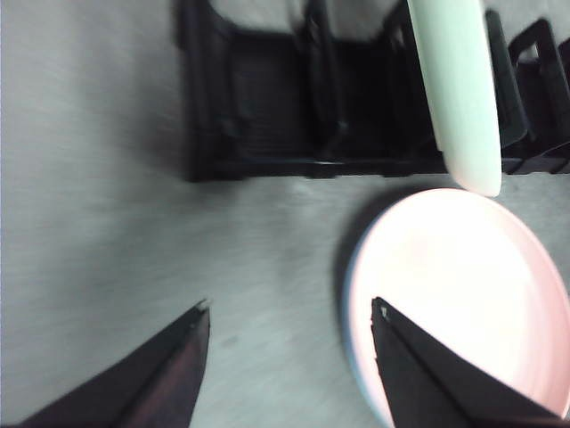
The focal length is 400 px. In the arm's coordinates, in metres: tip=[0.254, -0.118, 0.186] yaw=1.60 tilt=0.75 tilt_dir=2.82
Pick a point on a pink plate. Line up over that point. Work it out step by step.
Pink plate: pixel (463, 295)
Spot straight below the gripper: (218, 336)
Gap right in the picture: about 0.199 m
Gap up in the picture: about 0.034 m
Picture right, in the arm's axes = (cos(yaw), sin(yaw)) = (cos(1.60), sin(1.60)) = (-0.029, 1.000)
Picture up, in the arm's axes = (-sin(yaw), cos(yaw)) = (-1.000, -0.029)
Move = gap right * picture right + gap up * picture up = 0.199 * (-0.029, 1.000) + 0.034 * (-1.000, -0.029) = (-0.040, 0.198) m
New position = tip + move = (0.254, -0.118) + (-0.040, 0.198) = (0.214, 0.080) m
Distance to move = sqrt((-0.040)^2 + 0.198^2) = 0.202 m
Lined up before moving (within 0.02 m)? 0.202 >= 0.02, so no
